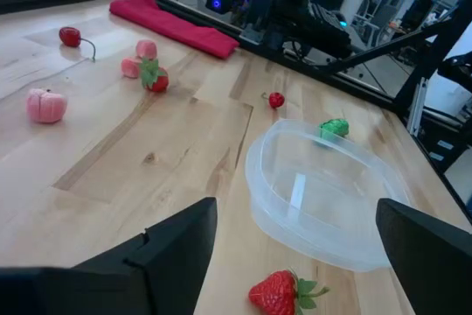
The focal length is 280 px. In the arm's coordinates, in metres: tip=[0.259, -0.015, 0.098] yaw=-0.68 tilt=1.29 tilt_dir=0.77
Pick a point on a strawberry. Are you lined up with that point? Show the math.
Strawberry: at (279, 293)
Spot straight below the gripper: below the image
Offset right in the image ~ 0.041 m
Offset up in the image ~ 0.032 m
Image right, in the arm's axes = (cos(yaw), sin(yaw)) = (cos(-0.68), sin(-0.68)) = (0.778, -0.629)
Image up, in the arm's axes = (-sin(yaw), cos(yaw)) = (0.629, 0.778)
Move = offset right * image right + offset up * image up = 0.041 * (0.778, -0.629) + 0.032 * (0.629, 0.778) = (0.052, -0.001) m
Goal = tip + move = (0.259, -0.015) + (0.052, -0.001) = (0.311, -0.016) m
Length of the move = sqrt(0.052**2 + (-0.001)**2) = 0.052 m
Lined up (within 0.02 m)? 0.052 >= 0.02, so no
